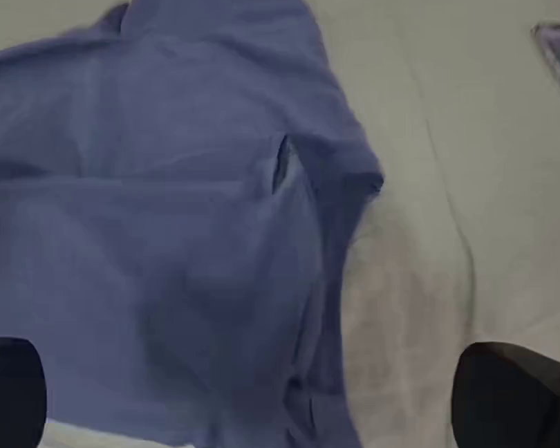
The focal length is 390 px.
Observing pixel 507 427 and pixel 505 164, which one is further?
pixel 505 164

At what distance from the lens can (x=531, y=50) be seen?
28.2cm

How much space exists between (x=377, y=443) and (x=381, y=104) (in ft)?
0.734

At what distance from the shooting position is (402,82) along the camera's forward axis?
11.16 inches

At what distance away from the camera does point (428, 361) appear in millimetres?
196

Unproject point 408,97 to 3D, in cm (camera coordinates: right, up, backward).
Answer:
(9.9, 9.2, -27.7)

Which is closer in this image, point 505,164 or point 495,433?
point 495,433

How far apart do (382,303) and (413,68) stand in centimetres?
19.1

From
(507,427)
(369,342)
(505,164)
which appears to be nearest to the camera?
(507,427)

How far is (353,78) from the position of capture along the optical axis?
0.958ft

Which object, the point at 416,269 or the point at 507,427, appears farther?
the point at 416,269

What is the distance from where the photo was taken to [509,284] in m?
0.209

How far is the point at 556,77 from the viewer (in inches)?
10.45

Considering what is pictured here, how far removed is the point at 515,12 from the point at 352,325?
334 mm

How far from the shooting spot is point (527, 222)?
222mm

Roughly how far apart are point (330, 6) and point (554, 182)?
0.257 metres

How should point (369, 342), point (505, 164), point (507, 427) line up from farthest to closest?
1. point (505, 164)
2. point (369, 342)
3. point (507, 427)

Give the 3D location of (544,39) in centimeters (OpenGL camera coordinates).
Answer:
(25.1, 15.9, -28.6)

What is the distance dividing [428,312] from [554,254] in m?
0.094

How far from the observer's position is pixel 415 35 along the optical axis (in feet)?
1.008

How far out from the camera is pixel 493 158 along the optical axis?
24.4cm

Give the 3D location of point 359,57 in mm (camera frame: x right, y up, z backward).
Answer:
(68, 137, -302)

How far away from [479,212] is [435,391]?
11.2cm
